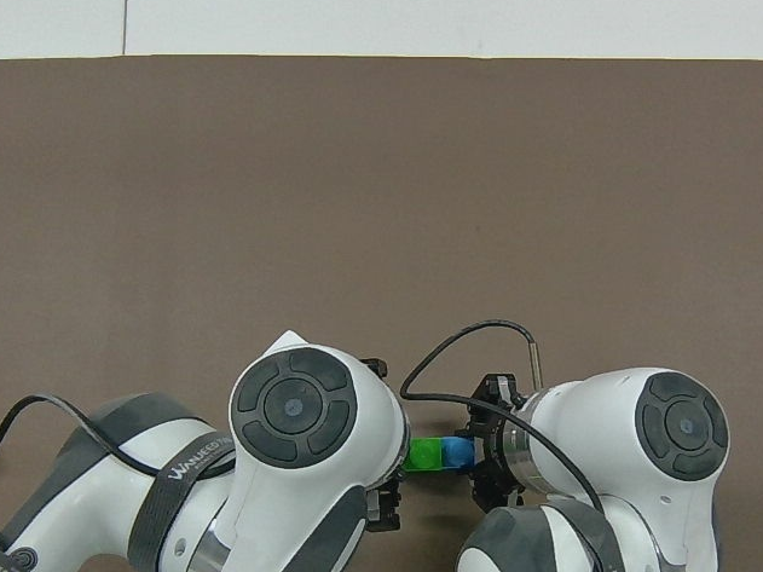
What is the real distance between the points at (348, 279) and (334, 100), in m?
0.20
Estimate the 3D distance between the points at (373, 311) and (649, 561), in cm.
45.6
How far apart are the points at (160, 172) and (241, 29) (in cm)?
18.4
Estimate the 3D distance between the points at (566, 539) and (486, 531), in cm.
5.1
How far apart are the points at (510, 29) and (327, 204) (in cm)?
28.1
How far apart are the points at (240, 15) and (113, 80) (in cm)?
15.5
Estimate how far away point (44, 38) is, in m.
0.91
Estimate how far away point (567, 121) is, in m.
0.89
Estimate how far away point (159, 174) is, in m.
0.89
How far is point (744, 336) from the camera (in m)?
0.87
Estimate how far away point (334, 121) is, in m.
0.89
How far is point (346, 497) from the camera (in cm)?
49.4
